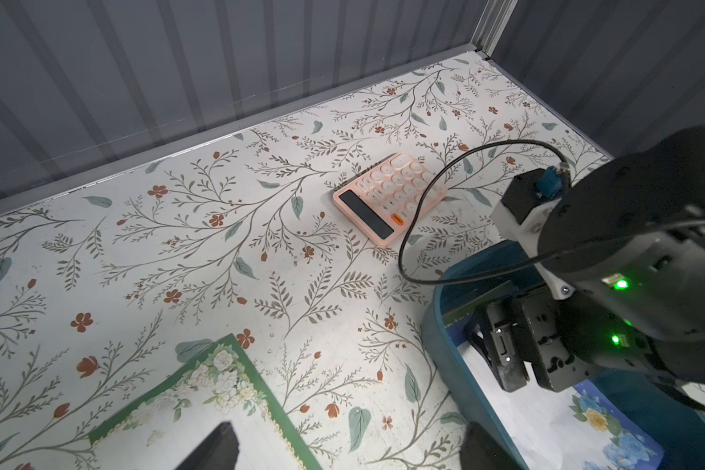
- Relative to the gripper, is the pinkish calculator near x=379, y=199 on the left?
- No.
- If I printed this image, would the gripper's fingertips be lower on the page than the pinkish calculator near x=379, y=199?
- Yes.
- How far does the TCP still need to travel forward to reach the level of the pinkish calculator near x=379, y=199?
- About 29.2 cm.
